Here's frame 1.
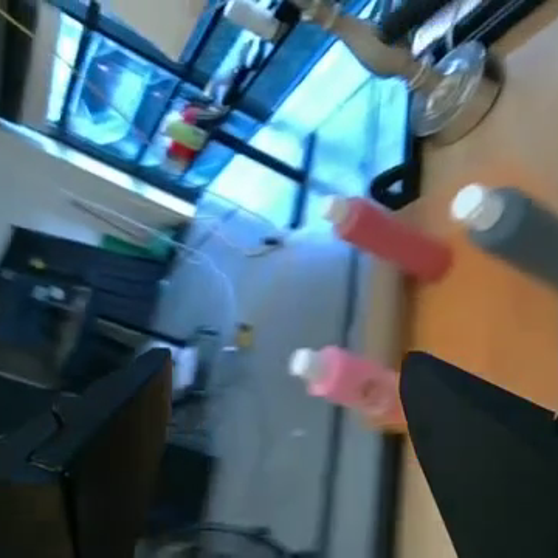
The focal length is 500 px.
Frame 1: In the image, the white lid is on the right.
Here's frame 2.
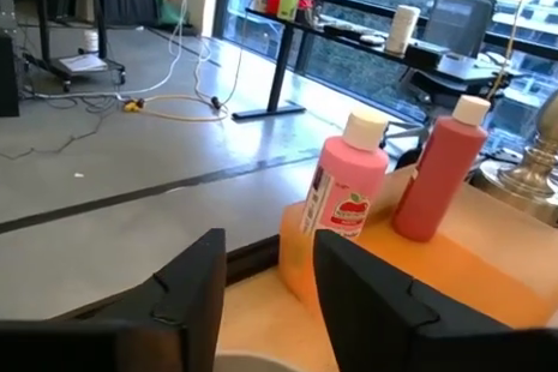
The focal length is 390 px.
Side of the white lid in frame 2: right.
